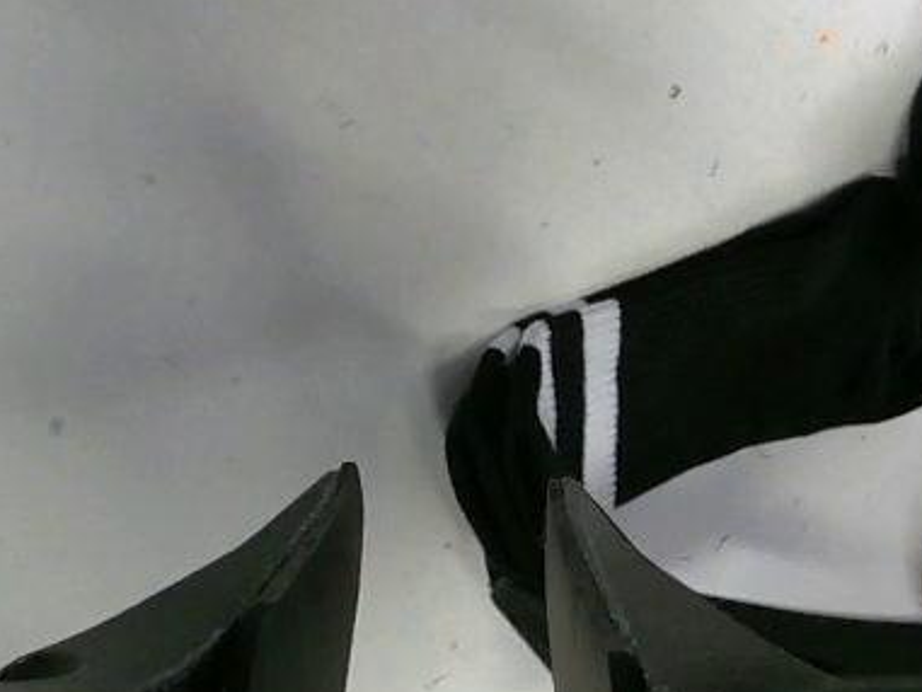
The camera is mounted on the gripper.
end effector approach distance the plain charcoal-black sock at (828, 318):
104 millimeters
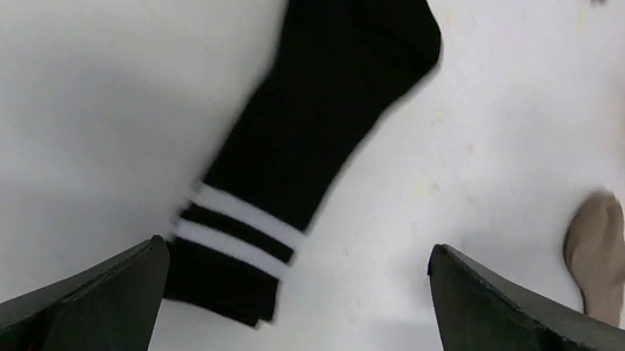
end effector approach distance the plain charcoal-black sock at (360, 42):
135 millimeters
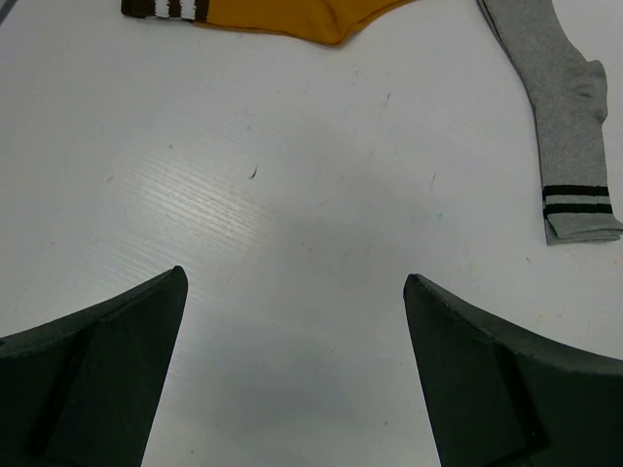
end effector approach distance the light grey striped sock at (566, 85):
289 millimeters
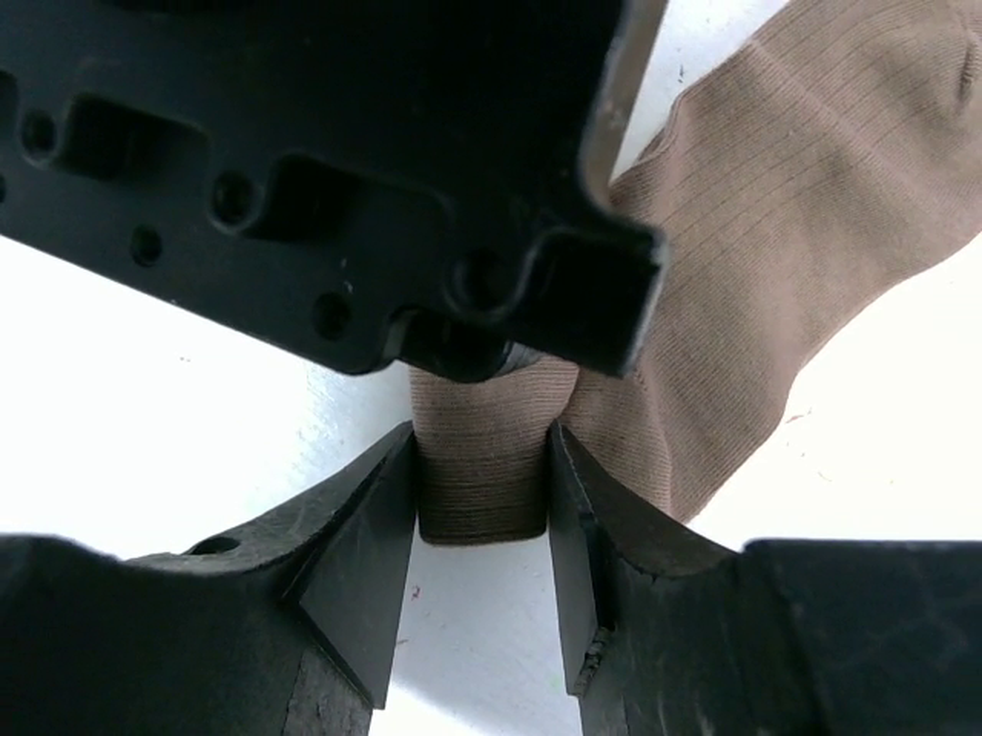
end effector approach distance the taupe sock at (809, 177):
59 millimeters
